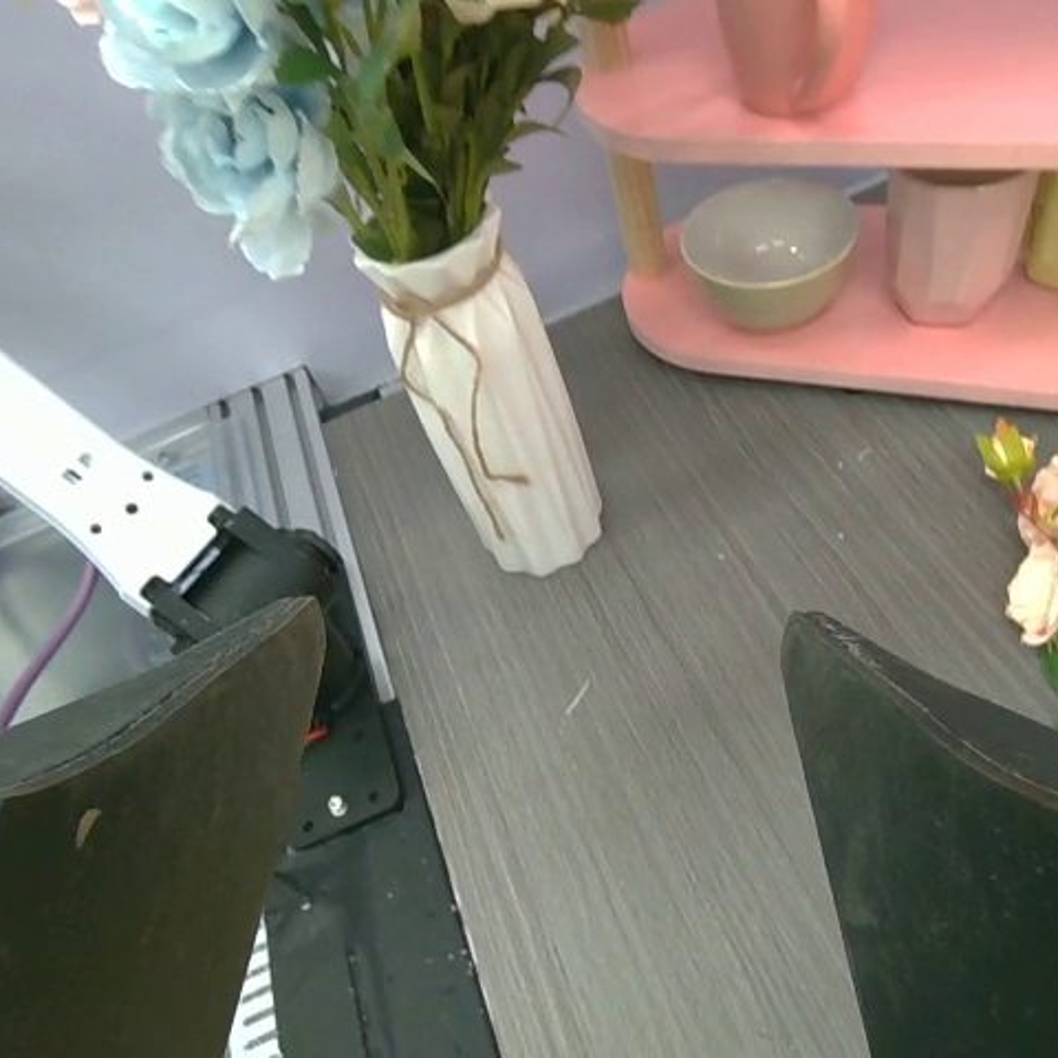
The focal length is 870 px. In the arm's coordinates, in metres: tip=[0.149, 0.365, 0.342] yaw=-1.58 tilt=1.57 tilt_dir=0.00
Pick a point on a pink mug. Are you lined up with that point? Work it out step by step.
Pink mug: at (796, 54)
Spot straight below the gripper: (708, 1008)
Offset right in the picture ≈ 0.100 m
Offset up in the picture ≈ 0.359 m
Picture right, in the arm's axes = (cos(yaw), sin(yaw)) = (cos(-1.58), sin(-1.58)) = (-0.009, -1.000)
Picture up, in the arm's axes = (-sin(yaw), cos(yaw)) = (1.000, -0.009)
Move = offset right × picture right + offset up × picture up = 0.100 × (-0.009, -1.000) + 0.359 × (1.000, -0.009) = (0.358, -0.103) m
Target = tip + move = (0.149, 0.365) + (0.358, -0.103) = (0.507, 0.262) m
Length of the move = √(0.358² + (-0.103)²) = 0.373 m
Lined up (within 0.02 m)? 0.373 ≥ 0.02, so no
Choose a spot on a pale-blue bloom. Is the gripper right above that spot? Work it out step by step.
Pale-blue bloom: at (254, 159)
Spot straight below the gripper: (708, 1008)
Offset right in the picture ≈ -0.092 m
Offset up in the picture ≈ 0.170 m
Picture right, in the arm's axes = (cos(yaw), sin(yaw)) = (cos(-1.58), sin(-1.58)) = (-0.009, -1.000)
Picture up, in the arm's axes = (-sin(yaw), cos(yaw)) = (1.000, -0.009)
Move = offset right × picture right + offset up × picture up = -0.092 × (-0.009, -1.000) + 0.170 × (1.000, -0.009) = (0.171, 0.090) m
Target = tip + move = (0.149, 0.365) + (0.171, 0.090) = (0.320, 0.455) m
Length of the move = √(0.171² + 0.090²) = 0.193 m
Lined up (within 0.02 m)? 0.193 ≥ 0.02, so no
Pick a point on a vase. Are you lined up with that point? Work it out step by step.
Vase: at (468, 342)
Spot straight below the gripper: (708, 1008)
Offset right in the picture ≈ -0.069 m
Offset up in the picture ≈ 0.237 m
Picture right, in the arm's axes = (cos(yaw), sin(yaw)) = (cos(-1.58), sin(-1.58)) = (-0.009, -1.000)
Picture up, in the arm's axes = (-sin(yaw), cos(yaw)) = (1.000, -0.009)
Move = offset right × picture right + offset up × picture up = -0.069 × (-0.009, -1.000) + 0.237 × (1.000, -0.009) = (0.238, 0.067) m
Target = tip + move = (0.149, 0.365) + (0.238, 0.067) = (0.387, 0.432) m
Length of the move = √(0.238² + 0.067²) = 0.247 m
Lined up (within 0.02 m)? 0.247 ≥ 0.02, so no
